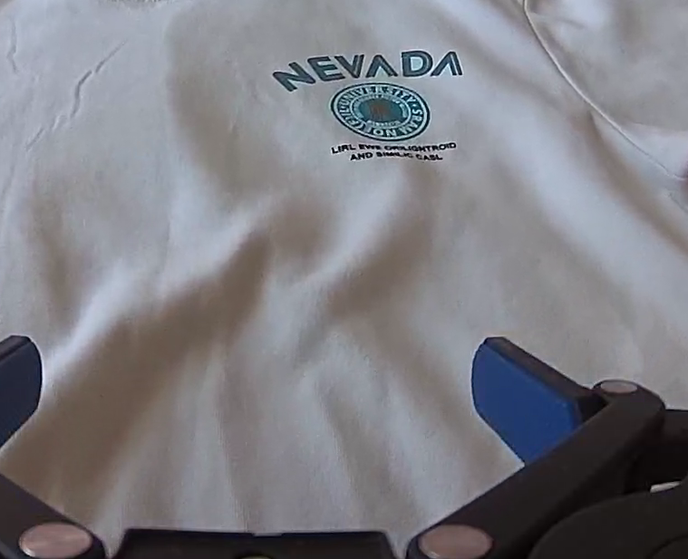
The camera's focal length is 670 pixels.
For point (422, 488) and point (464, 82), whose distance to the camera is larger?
point (464, 82)
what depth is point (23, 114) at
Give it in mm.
276 millimetres
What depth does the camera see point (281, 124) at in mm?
282 millimetres
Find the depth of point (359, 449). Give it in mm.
195 millimetres
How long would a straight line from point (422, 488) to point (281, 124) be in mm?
165 millimetres
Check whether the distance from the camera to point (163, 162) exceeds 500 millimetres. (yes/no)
no
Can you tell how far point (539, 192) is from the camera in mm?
264 millimetres
